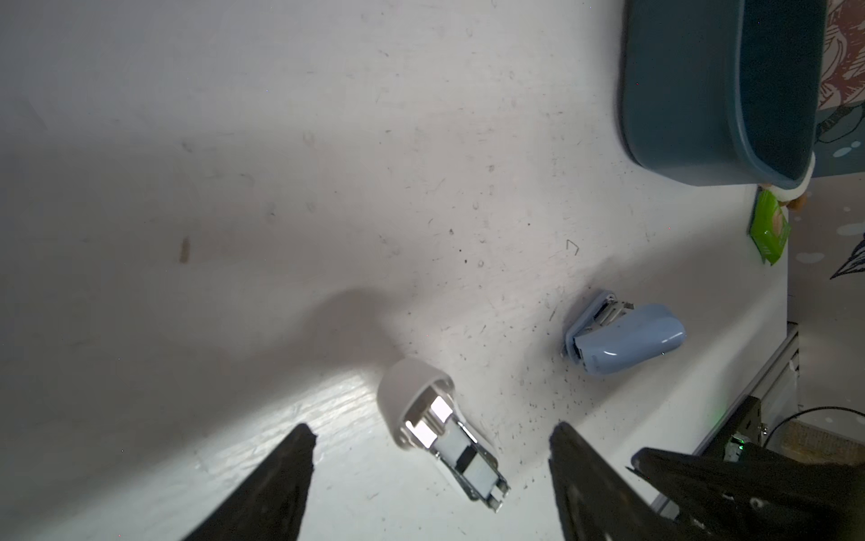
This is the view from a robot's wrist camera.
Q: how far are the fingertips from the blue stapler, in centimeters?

13.9 cm.

